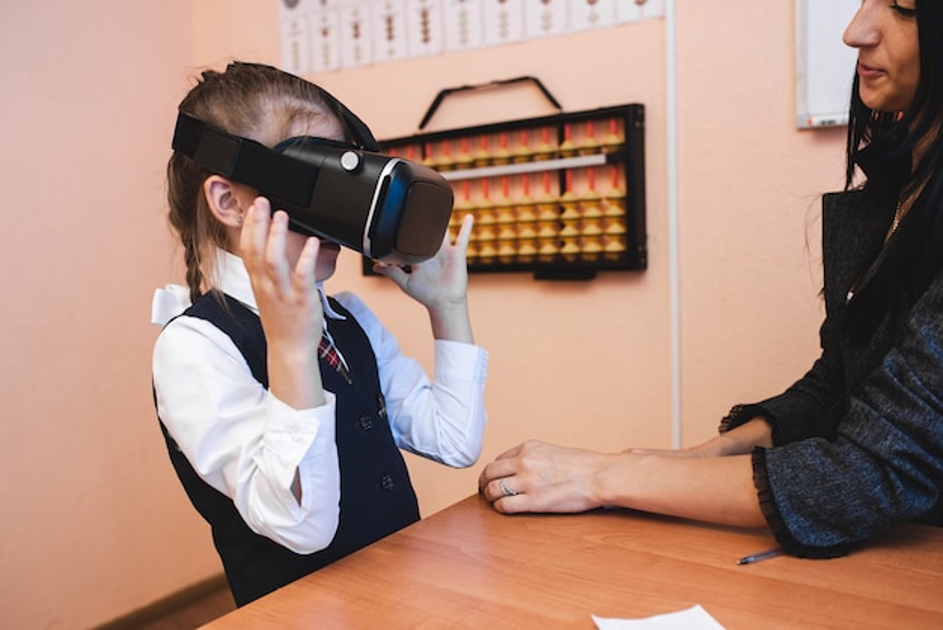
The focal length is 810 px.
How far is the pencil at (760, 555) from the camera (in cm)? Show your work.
Edges: (737, 563), (783, 550)
Physical size across the view ≈ 4.6 cm
Size in the image = sqrt((783 - 737)^2 + (563 - 550)^2) = 48 px
Depth = focal length * physical size / size in the image = 810 * 4.6 / 48 = 77.6 cm
